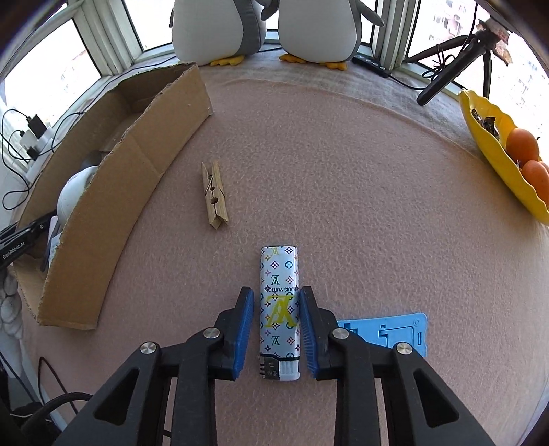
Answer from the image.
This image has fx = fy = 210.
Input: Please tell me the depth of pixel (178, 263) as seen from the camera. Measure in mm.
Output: ~139 mm
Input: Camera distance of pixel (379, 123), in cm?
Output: ~17.9 cm
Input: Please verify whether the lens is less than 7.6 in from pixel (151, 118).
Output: yes
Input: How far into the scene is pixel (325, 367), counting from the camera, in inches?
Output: ~2.5 in
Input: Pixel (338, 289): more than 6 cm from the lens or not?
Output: yes
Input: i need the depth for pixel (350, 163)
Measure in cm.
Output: ~16.0 cm
